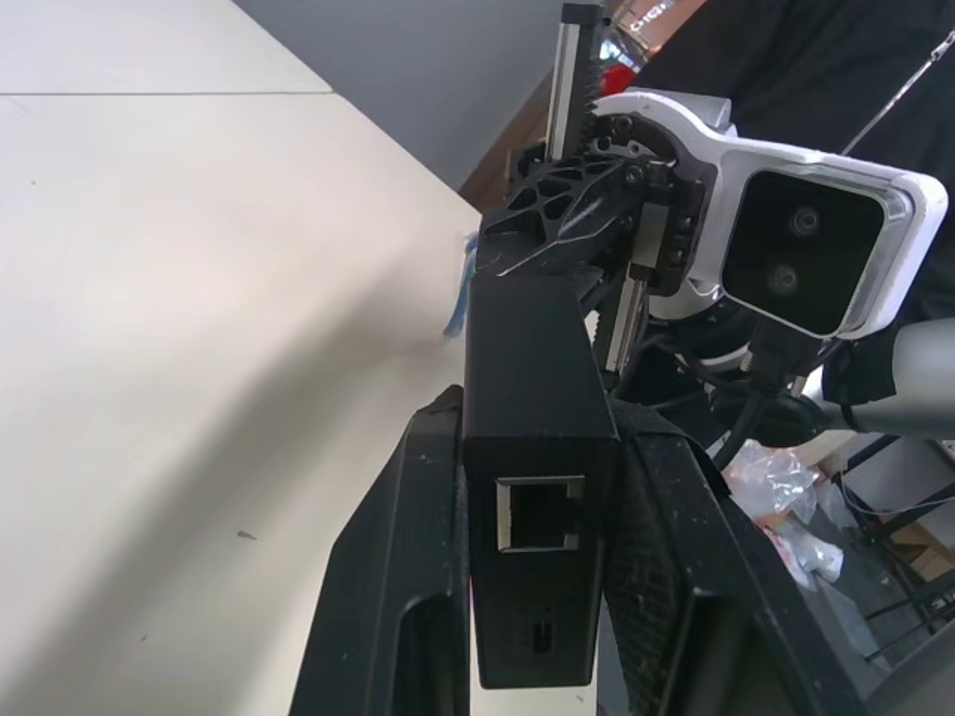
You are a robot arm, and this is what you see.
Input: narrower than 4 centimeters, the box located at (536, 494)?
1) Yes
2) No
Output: 1)
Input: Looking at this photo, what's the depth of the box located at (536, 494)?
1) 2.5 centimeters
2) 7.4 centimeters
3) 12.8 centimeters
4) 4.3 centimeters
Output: 2)
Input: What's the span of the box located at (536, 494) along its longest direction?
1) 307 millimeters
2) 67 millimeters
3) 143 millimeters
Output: 2)
